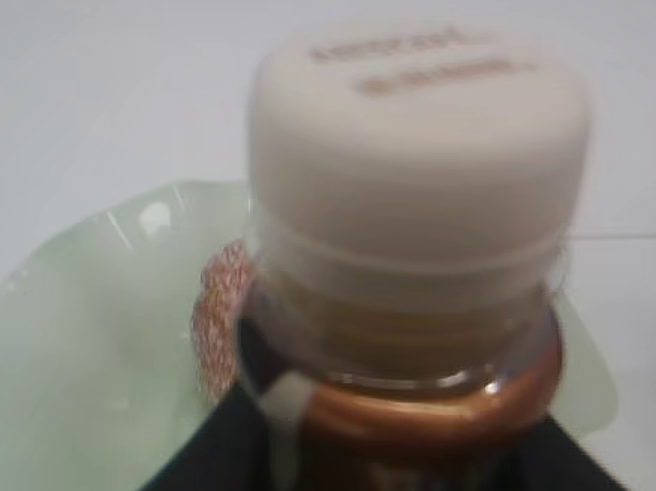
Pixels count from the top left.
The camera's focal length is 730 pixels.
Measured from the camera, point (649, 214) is 453 mm away.
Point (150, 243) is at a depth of 320 mm.
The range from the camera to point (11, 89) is 541 mm.
